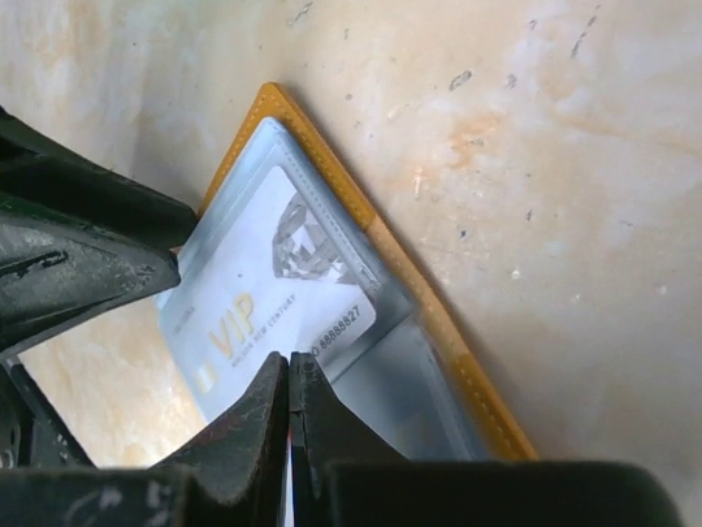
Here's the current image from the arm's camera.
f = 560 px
depth excess of the surface at [126, 169] over the surface at [307, 379]:
12.7 centimetres
the surface at [271, 290] depth:
16.9 centimetres
the surface at [416, 246]/the surface at [290, 387] farther from lens:
the surface at [416, 246]
shallower of the surface at [557, 258] and the surface at [121, 72]:
the surface at [557, 258]
distance from the surface at [121, 72] to the surface at [290, 387]:
18.8 centimetres
line length the surface at [416, 246] to the surface at [126, 169]:
15.6 centimetres
